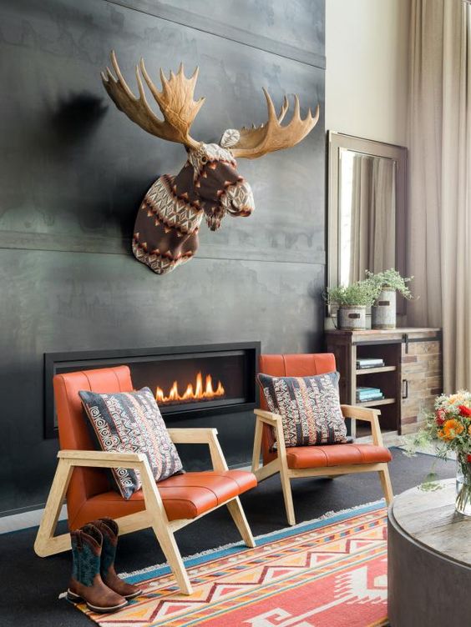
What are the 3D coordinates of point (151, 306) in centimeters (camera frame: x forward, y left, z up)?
(387, 50, 4)

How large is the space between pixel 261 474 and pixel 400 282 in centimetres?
227

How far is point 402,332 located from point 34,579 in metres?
3.27

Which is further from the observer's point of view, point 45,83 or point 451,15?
point 451,15

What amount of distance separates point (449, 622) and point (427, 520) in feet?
1.37

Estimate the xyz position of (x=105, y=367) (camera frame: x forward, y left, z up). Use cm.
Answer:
(369, 74, -31)

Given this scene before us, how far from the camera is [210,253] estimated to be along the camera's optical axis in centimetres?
416

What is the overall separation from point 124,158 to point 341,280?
2.19m

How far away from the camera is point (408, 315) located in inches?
228

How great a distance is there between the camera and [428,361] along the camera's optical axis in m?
5.22

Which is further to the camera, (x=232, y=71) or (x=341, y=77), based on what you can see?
(x=341, y=77)

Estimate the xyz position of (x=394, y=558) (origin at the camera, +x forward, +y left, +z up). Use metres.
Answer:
(2.23, -0.55, -0.85)

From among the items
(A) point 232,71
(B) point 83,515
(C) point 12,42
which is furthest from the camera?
(A) point 232,71

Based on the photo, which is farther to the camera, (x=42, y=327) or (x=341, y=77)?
(x=341, y=77)

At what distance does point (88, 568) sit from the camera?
2.48 meters

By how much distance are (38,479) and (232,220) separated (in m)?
2.01

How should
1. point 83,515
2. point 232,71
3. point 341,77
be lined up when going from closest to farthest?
1. point 83,515
2. point 232,71
3. point 341,77

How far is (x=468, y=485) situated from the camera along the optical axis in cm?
237

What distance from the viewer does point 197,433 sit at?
3182mm

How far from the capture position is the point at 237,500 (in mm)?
3006

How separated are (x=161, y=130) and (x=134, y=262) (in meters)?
0.77

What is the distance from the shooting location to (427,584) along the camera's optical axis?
2.03 metres

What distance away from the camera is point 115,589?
251cm
